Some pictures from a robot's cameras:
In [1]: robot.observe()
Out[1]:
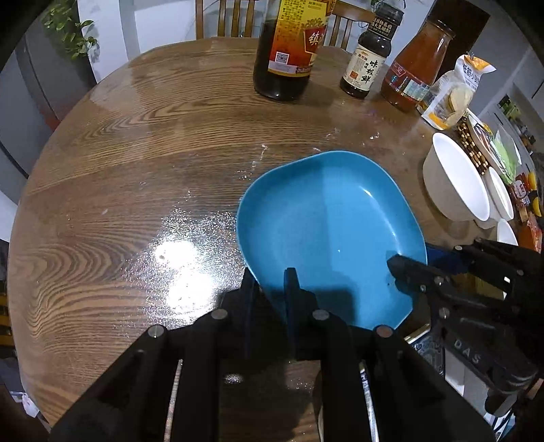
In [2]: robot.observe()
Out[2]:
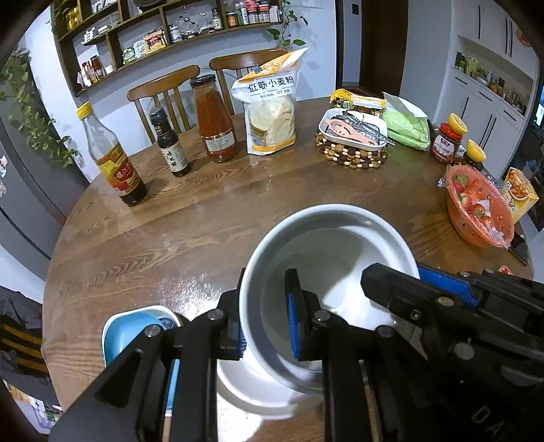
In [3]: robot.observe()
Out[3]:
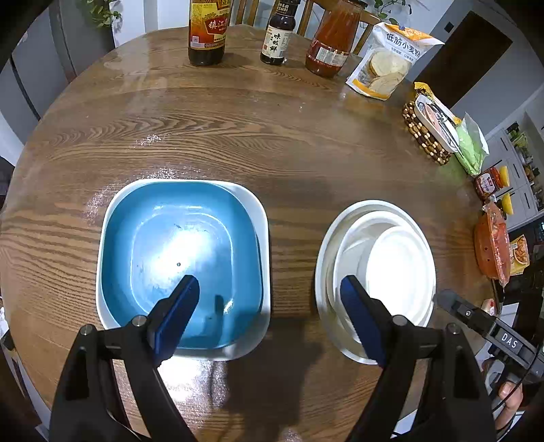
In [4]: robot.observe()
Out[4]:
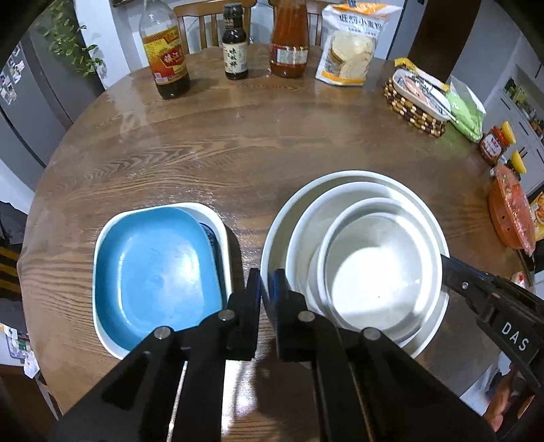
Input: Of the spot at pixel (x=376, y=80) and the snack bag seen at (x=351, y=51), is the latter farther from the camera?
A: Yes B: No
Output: B
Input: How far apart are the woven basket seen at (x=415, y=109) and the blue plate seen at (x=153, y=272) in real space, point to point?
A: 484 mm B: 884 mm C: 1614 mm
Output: A
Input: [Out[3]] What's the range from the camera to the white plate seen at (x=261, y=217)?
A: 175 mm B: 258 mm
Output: A
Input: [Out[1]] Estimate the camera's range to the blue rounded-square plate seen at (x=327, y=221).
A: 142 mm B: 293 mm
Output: A
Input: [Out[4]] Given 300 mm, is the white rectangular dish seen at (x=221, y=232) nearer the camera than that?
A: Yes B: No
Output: A
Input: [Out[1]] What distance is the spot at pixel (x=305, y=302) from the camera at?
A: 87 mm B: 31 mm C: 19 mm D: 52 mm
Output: A
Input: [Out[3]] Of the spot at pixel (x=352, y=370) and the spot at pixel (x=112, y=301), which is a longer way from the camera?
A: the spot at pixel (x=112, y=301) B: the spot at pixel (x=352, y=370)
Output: B
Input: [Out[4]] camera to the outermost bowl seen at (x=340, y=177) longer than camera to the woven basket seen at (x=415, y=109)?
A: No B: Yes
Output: A
